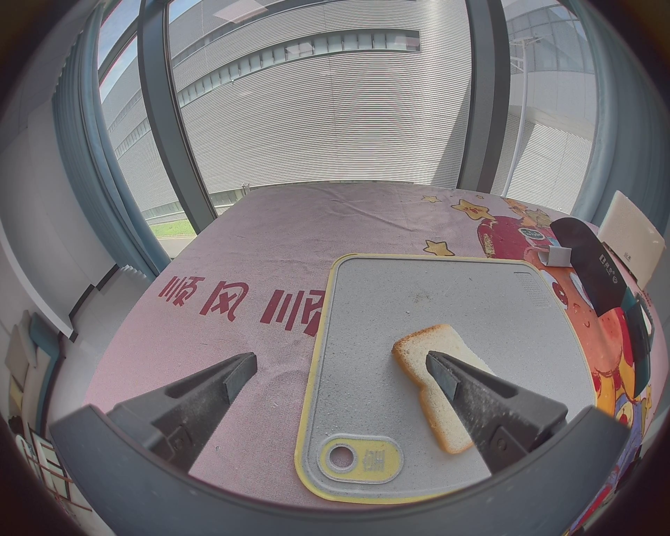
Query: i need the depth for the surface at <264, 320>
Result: The depth is 15 centimetres.
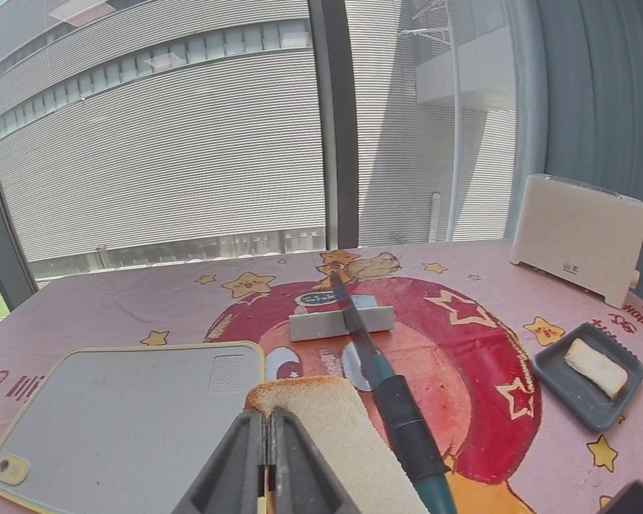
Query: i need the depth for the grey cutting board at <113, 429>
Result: The depth is 16 centimetres.
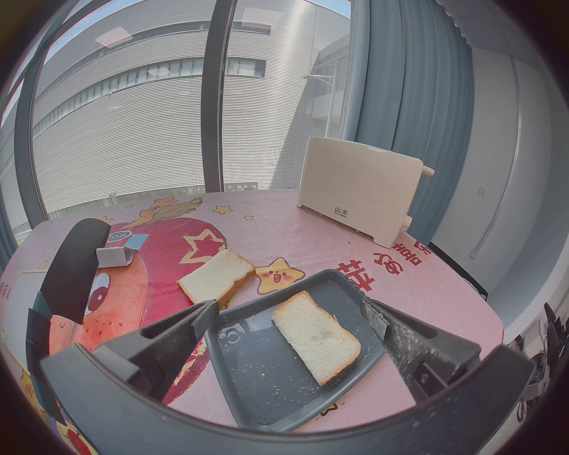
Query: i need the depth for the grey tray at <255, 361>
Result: The depth is 10 centimetres.
